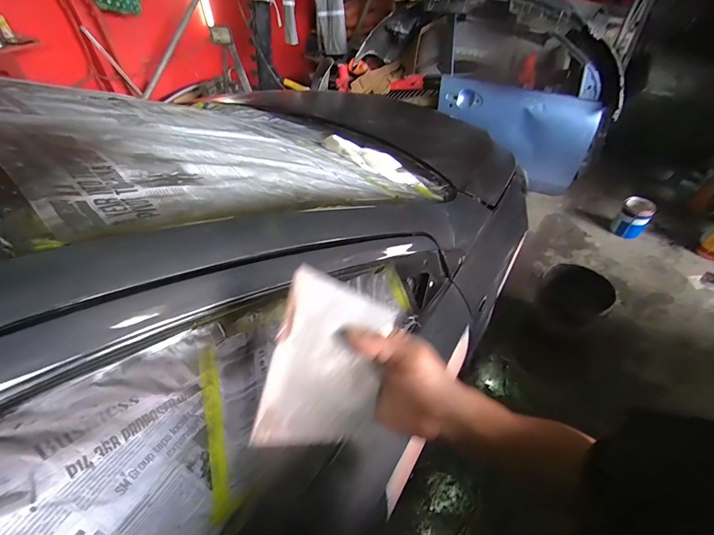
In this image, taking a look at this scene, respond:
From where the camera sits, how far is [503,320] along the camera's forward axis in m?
1.765

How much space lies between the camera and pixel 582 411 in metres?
1.677

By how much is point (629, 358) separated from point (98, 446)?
2.002 metres

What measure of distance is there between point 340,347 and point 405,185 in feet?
2.183

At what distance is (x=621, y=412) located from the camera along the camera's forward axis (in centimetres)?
162.9

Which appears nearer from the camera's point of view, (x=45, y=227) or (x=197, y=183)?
(x=45, y=227)

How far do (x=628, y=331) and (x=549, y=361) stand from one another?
1.194 ft

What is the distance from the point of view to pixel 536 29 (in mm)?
1926

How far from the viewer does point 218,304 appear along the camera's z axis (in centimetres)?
34.7

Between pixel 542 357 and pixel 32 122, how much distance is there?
1.961 metres

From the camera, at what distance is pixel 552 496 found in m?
0.596

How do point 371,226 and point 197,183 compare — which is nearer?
point 197,183

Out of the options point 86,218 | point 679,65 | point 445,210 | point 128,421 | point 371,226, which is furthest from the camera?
point 679,65

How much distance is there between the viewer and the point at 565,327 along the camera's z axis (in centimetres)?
167.2

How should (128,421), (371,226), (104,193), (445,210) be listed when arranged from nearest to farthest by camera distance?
1. (128,421)
2. (104,193)
3. (371,226)
4. (445,210)

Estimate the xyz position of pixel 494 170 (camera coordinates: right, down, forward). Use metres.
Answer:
(0.447, -0.318, 1.131)

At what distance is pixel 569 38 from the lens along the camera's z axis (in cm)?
184.2

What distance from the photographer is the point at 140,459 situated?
30.3 cm

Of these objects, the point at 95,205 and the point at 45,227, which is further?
the point at 95,205

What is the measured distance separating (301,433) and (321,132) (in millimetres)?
1097

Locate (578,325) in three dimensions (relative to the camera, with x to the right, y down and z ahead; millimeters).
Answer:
(1055, 278, 1653)

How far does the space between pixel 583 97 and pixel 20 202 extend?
99.02 inches

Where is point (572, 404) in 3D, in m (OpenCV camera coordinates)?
(1.042, 0.664, 1.682)
